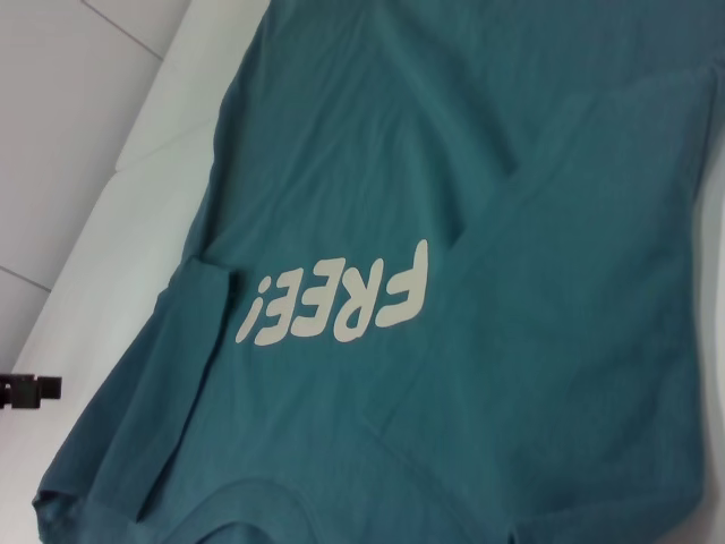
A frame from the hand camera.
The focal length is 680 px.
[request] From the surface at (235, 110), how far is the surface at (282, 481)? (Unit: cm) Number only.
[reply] 43.5
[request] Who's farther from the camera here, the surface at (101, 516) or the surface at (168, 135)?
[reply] surface at (168, 135)
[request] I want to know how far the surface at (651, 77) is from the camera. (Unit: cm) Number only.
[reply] 30.2
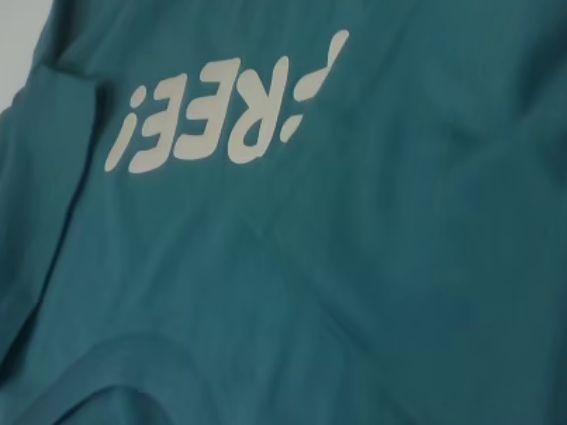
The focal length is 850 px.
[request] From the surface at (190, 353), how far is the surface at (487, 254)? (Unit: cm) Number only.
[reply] 14.3
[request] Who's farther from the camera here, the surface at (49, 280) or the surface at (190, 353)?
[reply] surface at (49, 280)
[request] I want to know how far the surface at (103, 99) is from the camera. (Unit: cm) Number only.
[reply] 49.8
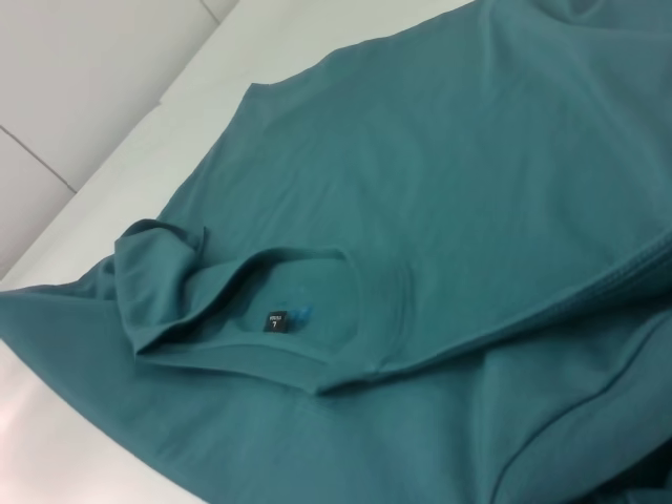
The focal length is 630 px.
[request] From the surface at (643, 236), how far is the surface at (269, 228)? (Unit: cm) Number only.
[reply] 28.1
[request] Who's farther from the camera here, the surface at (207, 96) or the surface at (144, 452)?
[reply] surface at (207, 96)
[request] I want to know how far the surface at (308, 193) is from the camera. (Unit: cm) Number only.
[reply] 48.8
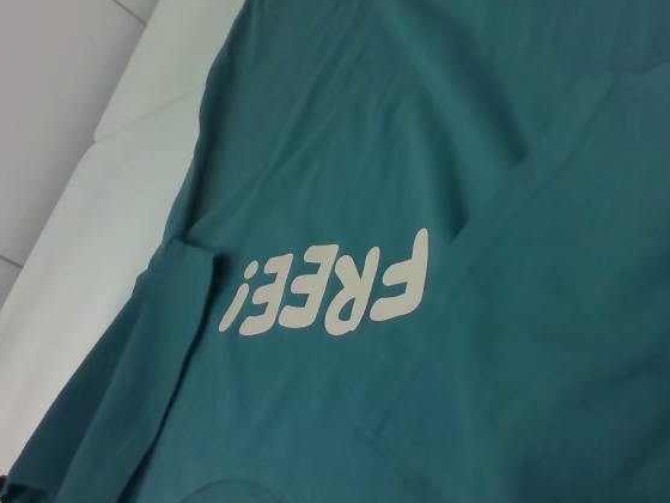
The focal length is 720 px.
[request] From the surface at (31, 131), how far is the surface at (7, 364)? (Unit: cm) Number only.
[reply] 33.7
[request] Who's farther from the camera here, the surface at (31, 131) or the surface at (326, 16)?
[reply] surface at (31, 131)
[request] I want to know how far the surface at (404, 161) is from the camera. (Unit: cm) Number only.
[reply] 40.8
